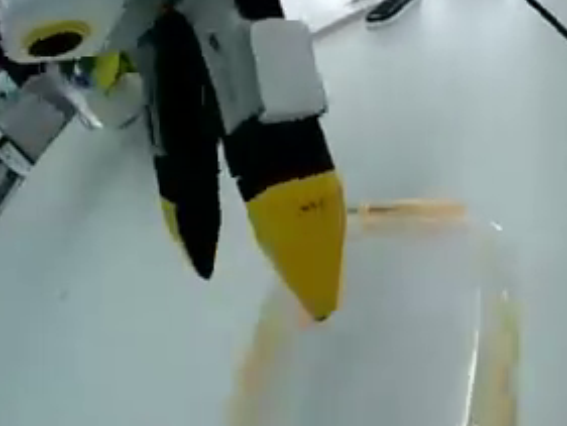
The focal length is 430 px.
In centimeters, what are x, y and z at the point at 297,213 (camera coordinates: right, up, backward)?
(0.4, 0.0, -12.9)

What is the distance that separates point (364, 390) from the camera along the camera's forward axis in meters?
0.231

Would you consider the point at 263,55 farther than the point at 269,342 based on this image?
No

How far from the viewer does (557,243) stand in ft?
0.765

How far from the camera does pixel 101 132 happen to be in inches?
34.21

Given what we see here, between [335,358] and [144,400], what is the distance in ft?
0.542

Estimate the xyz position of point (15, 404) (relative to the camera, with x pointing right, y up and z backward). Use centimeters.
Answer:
(-33.2, -20.4, -39.7)

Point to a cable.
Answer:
(561, 27)

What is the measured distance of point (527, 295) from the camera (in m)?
0.220

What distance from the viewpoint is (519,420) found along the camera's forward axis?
6.92 inches

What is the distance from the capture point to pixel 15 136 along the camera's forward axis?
2.114 m

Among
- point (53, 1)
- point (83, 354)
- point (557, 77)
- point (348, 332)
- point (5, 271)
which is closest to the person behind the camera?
point (53, 1)

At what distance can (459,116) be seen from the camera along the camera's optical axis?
36.2 centimetres

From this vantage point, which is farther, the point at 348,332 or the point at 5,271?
the point at 5,271

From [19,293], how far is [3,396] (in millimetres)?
188

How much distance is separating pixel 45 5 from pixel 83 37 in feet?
0.077

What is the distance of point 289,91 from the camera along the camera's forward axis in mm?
126

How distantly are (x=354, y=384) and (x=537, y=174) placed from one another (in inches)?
8.01

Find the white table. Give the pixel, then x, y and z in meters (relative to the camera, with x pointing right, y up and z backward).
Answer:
(565, 146), at (0.218, 0.061, -0.282)
